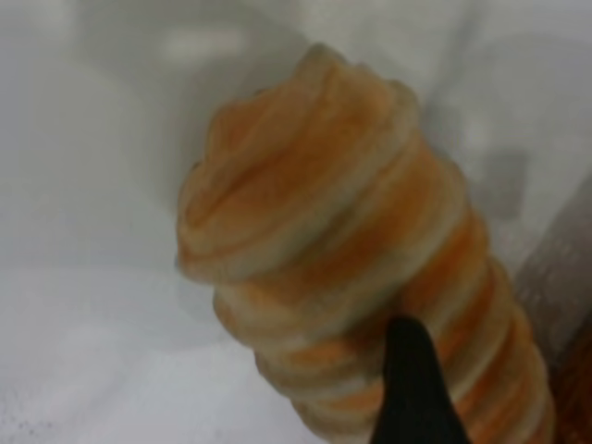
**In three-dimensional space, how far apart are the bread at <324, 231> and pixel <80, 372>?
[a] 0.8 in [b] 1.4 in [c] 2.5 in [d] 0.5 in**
c

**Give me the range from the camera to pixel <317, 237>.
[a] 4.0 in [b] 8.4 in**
a

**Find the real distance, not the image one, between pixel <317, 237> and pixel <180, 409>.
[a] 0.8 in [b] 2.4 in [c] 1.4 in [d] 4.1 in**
b

